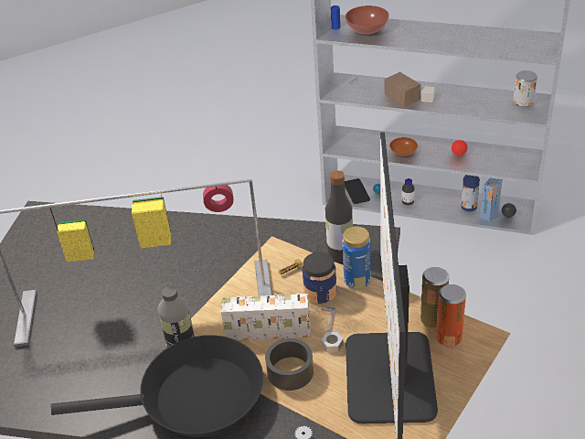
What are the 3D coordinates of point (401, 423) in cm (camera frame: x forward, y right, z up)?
(136.1, 17.5, -32.8)

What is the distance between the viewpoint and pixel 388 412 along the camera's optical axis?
1603 mm

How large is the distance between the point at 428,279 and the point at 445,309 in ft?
0.23

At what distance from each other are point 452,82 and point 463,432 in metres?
2.02

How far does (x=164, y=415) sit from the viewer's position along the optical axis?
1639mm

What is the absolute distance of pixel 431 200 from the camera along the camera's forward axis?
3.44 meters

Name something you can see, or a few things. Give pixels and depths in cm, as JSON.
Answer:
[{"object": "jar", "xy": [356, 257], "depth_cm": 179.8}, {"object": "can", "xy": [431, 294], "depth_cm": 169.8}]

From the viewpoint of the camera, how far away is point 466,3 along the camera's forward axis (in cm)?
473.0

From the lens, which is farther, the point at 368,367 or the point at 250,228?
the point at 250,228

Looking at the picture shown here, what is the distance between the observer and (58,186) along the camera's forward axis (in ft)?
12.15

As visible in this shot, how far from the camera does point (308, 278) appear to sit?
179.6cm

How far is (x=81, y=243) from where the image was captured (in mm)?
1743

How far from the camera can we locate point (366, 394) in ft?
5.37

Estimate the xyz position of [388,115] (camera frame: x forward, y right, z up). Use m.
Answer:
(3.943, 0.445, 0.483)

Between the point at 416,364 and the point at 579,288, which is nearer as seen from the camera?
the point at 416,364

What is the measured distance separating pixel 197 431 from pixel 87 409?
21.3 cm

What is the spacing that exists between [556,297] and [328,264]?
149.7cm

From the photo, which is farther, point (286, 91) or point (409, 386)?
point (286, 91)
